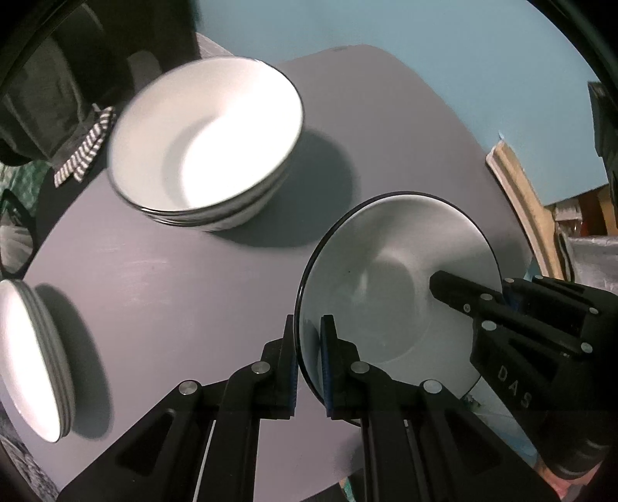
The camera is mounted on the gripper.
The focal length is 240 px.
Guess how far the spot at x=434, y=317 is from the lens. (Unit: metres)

0.129

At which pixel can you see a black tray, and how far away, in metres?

Not visible

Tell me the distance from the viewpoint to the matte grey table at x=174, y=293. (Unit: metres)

0.158

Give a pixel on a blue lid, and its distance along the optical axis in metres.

Not in view

